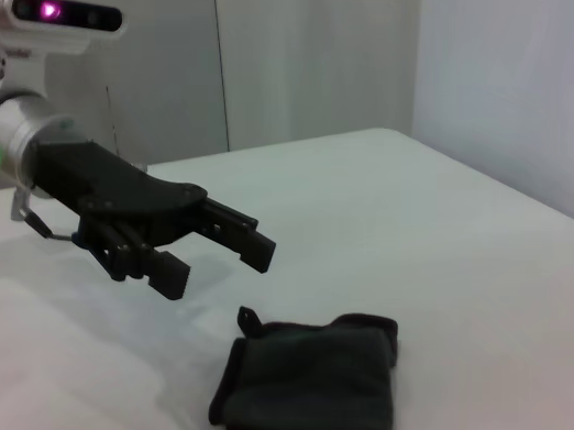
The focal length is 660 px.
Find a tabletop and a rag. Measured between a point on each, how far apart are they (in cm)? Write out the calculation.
Tabletop: at (479, 274), depth ≈ 54.2 cm
Rag: at (309, 393), depth ≈ 39.8 cm
Gap across the image ≈ 15.8 cm
Depth gap = 54.2 - 39.8 = 14.4 cm
Distance = sqrt(gap across the image^2 + depth gap^2) = sqrt(15.8^2 + 14.4^2) = 21.4 cm
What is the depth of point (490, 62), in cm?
74.4
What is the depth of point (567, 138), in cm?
65.9
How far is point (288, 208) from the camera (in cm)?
67.0
